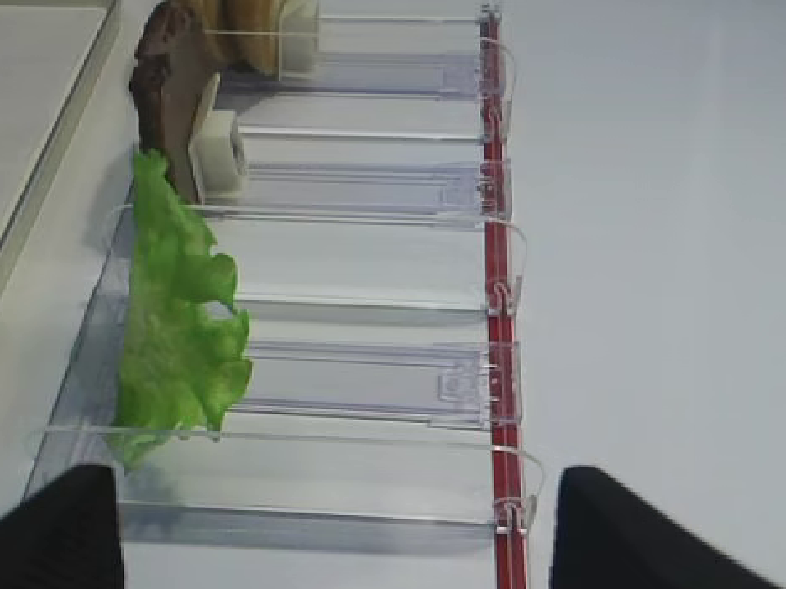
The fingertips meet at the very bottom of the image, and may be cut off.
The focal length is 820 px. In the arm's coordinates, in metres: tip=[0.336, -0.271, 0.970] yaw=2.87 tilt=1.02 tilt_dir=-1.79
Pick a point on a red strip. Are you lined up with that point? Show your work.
Red strip: at (508, 465)
Going straight down, the gripper lands: below the picture
Gap right in the picture ≈ 0.051 m
Gap up in the picture ≈ 0.107 m
Picture right, in the arm's axes = (cos(yaw), sin(yaw)) = (cos(2.87), sin(2.87)) = (-0.963, 0.268)
Picture up, in the arm's axes = (-sin(yaw), cos(yaw)) = (-0.268, -0.963)
Move = gap right × picture right + gap up × picture up = 0.051 × (-0.963, 0.268) + 0.107 × (-0.268, -0.963) = (-0.078, -0.089) m
Goal = tip + move = (0.336, -0.271) + (-0.078, -0.089) = (0.258, -0.360) m
Distance to move = √((-0.078)² + (-0.089)²) = 0.118 m
Lined up (within 0.02 m)? 0.118 ≥ 0.02, so no
